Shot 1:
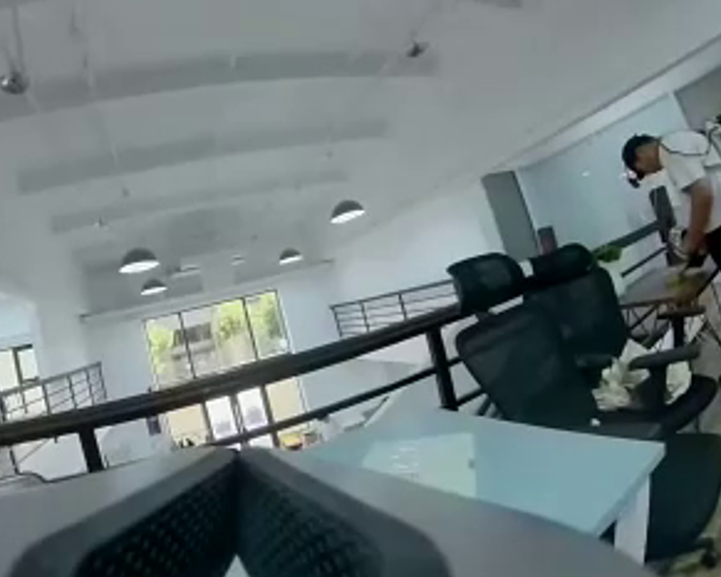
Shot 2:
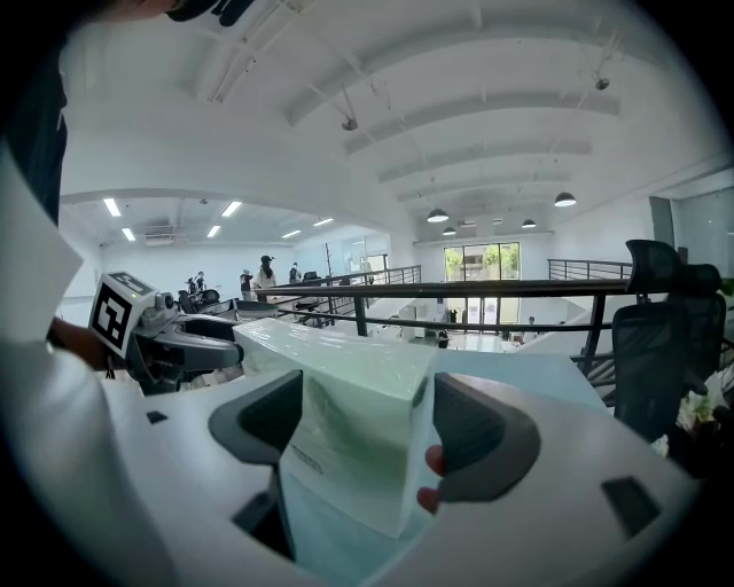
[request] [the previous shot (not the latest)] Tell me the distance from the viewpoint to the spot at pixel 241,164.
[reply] 5.20 meters.
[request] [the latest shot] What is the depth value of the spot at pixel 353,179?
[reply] 3.56 meters.
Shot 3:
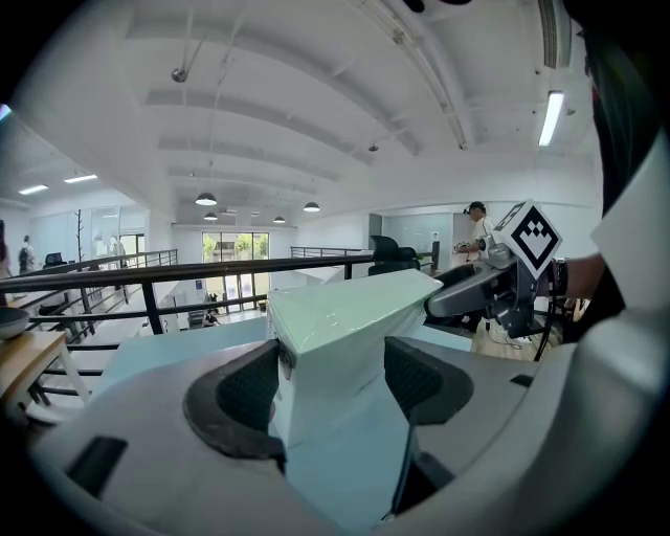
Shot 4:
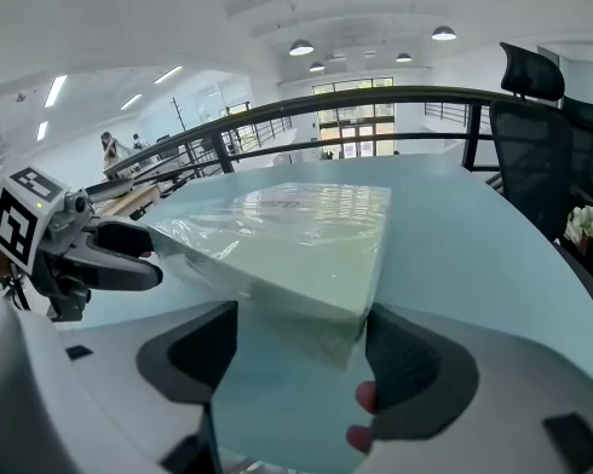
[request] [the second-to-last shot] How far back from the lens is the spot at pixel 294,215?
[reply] 6.96 meters.
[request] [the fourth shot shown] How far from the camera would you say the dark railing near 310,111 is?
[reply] 0.74 meters.
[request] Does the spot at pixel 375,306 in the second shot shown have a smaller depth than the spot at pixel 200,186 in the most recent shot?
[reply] No.
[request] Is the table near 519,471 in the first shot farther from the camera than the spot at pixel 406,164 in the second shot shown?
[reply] No.
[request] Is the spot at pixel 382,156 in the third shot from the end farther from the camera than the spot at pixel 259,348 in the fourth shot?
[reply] Yes.
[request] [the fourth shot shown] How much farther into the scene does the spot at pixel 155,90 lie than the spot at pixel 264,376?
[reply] 3.27 meters.
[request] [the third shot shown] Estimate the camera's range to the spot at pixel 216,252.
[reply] 5.53 meters.
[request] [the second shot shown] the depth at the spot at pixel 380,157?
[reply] 3.36 meters.
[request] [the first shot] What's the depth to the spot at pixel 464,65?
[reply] 4.41 meters.
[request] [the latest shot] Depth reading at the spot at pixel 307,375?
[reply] 0.17 meters.
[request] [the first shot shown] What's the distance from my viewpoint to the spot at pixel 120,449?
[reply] 5.91 meters.
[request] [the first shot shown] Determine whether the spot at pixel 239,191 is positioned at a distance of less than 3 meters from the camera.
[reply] No.
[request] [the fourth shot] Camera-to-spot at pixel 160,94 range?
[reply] 3.61 meters.
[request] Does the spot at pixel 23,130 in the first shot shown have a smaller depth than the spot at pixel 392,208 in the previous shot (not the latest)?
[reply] Yes.
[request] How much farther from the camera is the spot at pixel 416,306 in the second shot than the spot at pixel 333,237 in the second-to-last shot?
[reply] 1.31 meters.
